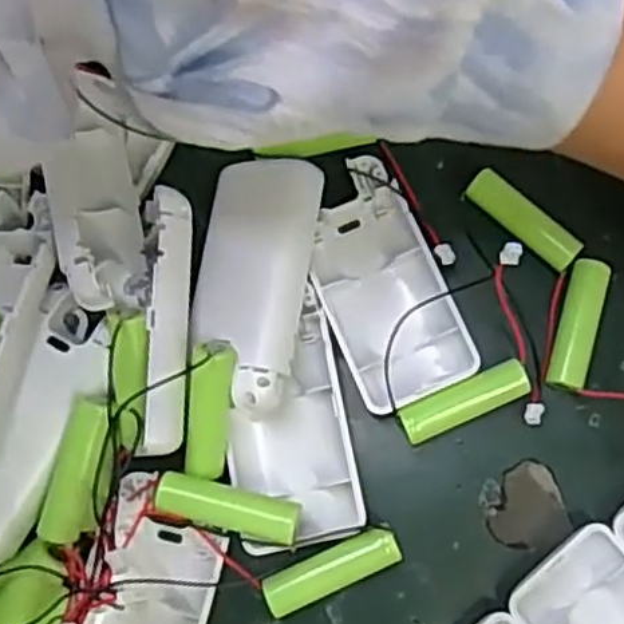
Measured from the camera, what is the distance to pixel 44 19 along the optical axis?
0.208 metres

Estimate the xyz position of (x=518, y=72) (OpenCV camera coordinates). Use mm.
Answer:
(53, -62, 210)

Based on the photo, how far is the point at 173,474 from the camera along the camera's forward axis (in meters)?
0.298

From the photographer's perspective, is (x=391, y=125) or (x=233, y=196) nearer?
(x=391, y=125)

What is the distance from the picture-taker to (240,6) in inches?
8.26

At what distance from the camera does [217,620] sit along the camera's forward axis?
30.7 centimetres

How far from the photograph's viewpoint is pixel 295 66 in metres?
0.216

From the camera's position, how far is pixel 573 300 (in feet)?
1.014

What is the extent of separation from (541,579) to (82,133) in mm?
234

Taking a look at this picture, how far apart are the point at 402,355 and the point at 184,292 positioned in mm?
85

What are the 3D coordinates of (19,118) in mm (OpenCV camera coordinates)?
(-70, -47, 208)

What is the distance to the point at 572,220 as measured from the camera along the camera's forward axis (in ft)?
1.062

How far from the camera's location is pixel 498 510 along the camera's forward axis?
0.305 m

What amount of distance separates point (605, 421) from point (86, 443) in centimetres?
18.8

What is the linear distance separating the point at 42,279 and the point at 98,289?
0.103ft

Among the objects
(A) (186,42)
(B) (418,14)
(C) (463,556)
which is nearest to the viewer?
(B) (418,14)

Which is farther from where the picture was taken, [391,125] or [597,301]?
[597,301]

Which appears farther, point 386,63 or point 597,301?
point 597,301

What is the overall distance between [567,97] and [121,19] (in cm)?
11.5

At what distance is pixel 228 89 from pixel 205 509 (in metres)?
0.144

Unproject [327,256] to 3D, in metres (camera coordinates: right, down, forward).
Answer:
(0.006, -0.022, 0.329)

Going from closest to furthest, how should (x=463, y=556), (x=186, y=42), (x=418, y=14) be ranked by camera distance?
(x=418, y=14), (x=186, y=42), (x=463, y=556)

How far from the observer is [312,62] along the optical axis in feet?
0.699
